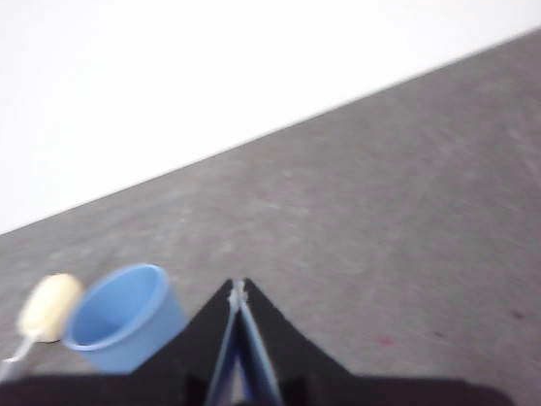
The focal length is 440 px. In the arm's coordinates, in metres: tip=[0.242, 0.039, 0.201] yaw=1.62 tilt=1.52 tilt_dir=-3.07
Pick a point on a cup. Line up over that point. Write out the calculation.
Cup: at (124, 316)
Where the gripper would land: below the picture
Error right in the picture: about -0.141 m
Error up in the picture: about 0.177 m
Picture right, in the arm's axes = (cos(yaw), sin(yaw)) = (cos(1.62), sin(1.62)) = (-0.049, 0.999)
Picture up, in the arm's axes = (-sin(yaw), cos(yaw)) = (-0.999, -0.049)
Move = error right * picture right + error up * picture up = -0.141 * (-0.049, 0.999) + 0.177 * (-0.999, -0.049) = (-0.170, -0.150) m
Target = tip + move = (0.242, 0.039) + (-0.170, -0.150) = (0.072, -0.111) m
Length of the move = sqrt((-0.170)^2 + (-0.150)^2) = 0.227 m
Lined up before moving (within 0.02 m)? 0.227 >= 0.02, so no
